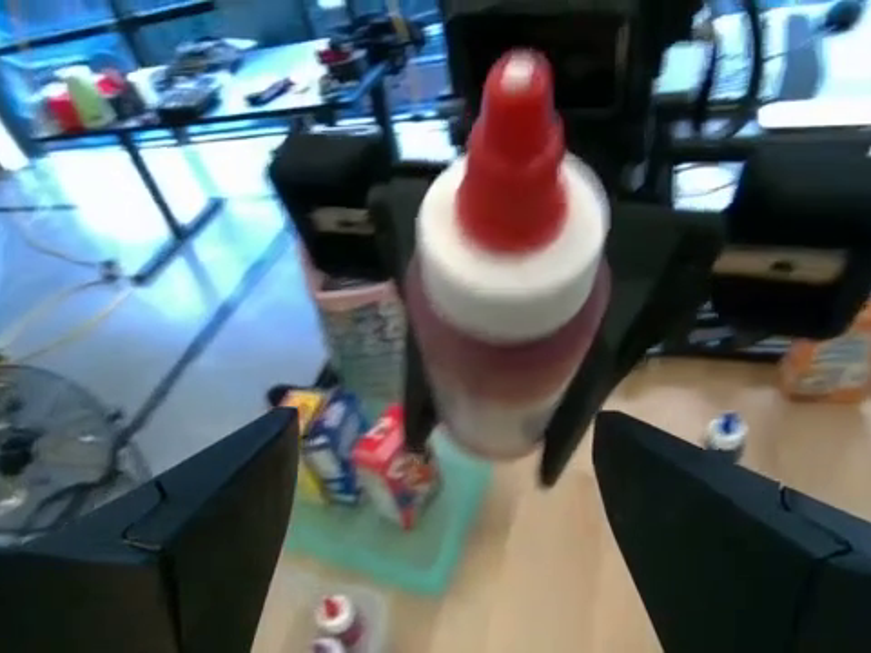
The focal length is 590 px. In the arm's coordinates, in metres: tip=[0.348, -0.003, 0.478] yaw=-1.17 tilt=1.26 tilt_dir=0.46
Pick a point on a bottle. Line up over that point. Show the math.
Bottle: at (510, 272)
Going straight down, the gripper lands at: (444, 434)
Offset right in the picture ~ 0.014 m
Offset up in the picture ~ -0.004 m
Picture right, in the arm's axes = (cos(yaw), sin(yaw)) = (cos(-1.17), sin(-1.17)) = (0.390, -0.921)
Picture up, in the arm's axes = (-sin(yaw), cos(yaw)) = (0.921, 0.390)
Move = offset right * picture right + offset up * picture up = 0.014 * (0.390, -0.921) + (-0.004) * (0.921, 0.390) = (0.002, -0.014) m
Goal = tip + move = (0.348, -0.003) + (0.002, -0.014) = (0.350, -0.017) m
Distance to move = sqrt(0.002**2 + (-0.014)**2) = 0.014 m
Already lined up (within 0.02 m)? 0.014 < 0.02, so yes
